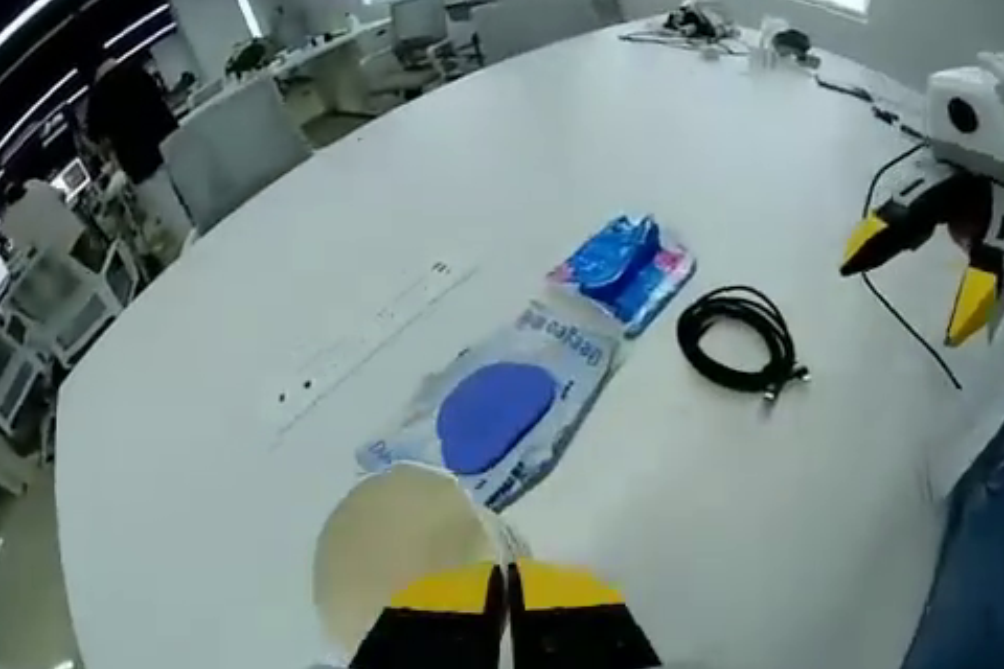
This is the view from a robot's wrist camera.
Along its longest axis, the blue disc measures 11 cm.
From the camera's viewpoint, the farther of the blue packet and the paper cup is the blue packet.
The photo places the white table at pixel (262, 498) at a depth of 36 cm.
